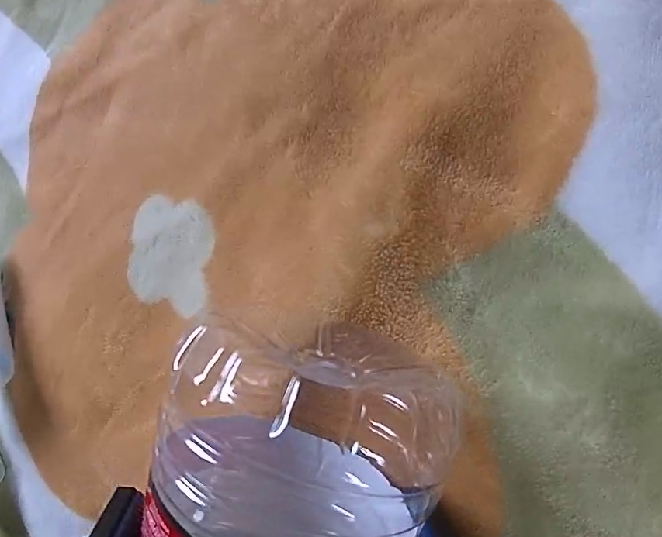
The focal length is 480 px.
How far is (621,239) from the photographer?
0.087 metres

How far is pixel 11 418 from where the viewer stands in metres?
0.210

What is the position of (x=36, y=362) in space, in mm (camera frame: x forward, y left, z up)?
(197, 143, -40)

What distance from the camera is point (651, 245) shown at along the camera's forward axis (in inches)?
3.27

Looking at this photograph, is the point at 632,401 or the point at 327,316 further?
the point at 327,316

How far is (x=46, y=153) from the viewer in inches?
8.00

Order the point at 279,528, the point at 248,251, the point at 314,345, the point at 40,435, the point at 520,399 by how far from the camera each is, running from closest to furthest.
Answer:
the point at 279,528
the point at 520,399
the point at 314,345
the point at 248,251
the point at 40,435

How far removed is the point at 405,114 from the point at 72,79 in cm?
17.0

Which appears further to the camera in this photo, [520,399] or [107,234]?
[107,234]

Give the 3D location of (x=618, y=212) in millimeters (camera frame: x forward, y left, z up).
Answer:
(88, -61, 15)

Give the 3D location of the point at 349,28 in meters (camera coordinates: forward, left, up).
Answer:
(0.124, -0.007, 0.069)

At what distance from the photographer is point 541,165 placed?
9.7cm

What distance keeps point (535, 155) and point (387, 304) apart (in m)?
0.051

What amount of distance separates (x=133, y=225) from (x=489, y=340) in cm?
13.0

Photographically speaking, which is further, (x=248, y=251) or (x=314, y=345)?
(x=248, y=251)

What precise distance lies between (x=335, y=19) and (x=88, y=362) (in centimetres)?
15.9

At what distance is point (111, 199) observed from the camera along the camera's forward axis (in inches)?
6.87

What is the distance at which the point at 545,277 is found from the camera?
0.096 m

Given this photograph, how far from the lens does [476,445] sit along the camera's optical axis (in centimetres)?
10.1

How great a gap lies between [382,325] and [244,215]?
0.177 feet

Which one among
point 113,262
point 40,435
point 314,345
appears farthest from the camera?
point 40,435

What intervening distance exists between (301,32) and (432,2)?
4.0 cm

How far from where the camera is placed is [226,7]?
148mm
